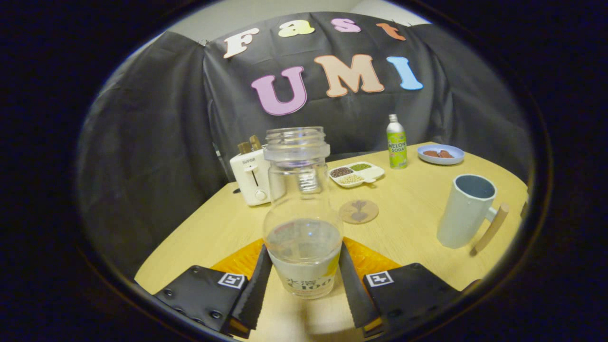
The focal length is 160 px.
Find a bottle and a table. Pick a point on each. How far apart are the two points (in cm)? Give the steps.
Bottle: at (302, 213), depth ≈ 9.5 cm
Table: at (418, 213), depth ≈ 23.9 cm
Difference across the image ≈ 22.2 cm
Depth difference = 23.9 − 9.5 = 14.4 cm
Straight-line distance = √(difference across the image² + depth difference²) = √(22.2² + 14.4²) = 26.5 cm
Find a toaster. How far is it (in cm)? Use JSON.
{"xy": [251, 181], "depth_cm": 40.3}
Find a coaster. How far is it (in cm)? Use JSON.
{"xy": [358, 210], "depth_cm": 30.4}
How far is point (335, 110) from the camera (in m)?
0.715
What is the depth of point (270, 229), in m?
0.098
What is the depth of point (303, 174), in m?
0.088
